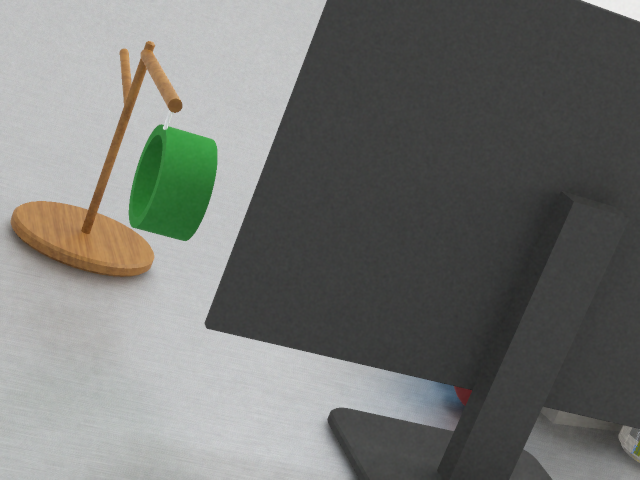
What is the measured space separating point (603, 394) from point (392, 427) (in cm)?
19.1

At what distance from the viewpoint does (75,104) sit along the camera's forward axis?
1989 millimetres

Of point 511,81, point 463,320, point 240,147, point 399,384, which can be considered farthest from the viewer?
point 240,147

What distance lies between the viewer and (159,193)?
1.255 meters

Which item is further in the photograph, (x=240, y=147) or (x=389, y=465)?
(x=240, y=147)

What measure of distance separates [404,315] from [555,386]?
166 millimetres

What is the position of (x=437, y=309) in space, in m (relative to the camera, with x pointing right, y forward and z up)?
(0.097, 1.211, -0.058)

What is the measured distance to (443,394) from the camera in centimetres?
148.0

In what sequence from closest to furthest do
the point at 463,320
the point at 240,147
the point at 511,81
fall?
1. the point at 511,81
2. the point at 463,320
3. the point at 240,147

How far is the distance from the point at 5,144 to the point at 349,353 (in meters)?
0.674

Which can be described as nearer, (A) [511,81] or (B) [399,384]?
(A) [511,81]

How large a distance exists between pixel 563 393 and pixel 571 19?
33.7 centimetres

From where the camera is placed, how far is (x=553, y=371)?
4.052 feet

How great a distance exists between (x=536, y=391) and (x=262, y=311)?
0.251 metres

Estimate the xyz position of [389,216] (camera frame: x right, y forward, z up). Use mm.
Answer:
(55, 1165, 19)

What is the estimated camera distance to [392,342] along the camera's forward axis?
1211mm

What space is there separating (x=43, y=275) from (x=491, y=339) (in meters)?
0.434

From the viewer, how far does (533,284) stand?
120.1cm

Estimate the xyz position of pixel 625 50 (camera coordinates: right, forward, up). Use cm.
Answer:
(24.4, 116.5, 15.1)

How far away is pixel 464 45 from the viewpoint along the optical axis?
1.125 m

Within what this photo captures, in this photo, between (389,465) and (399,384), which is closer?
(389,465)

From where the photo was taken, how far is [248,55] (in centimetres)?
276.9

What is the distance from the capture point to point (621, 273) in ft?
4.093
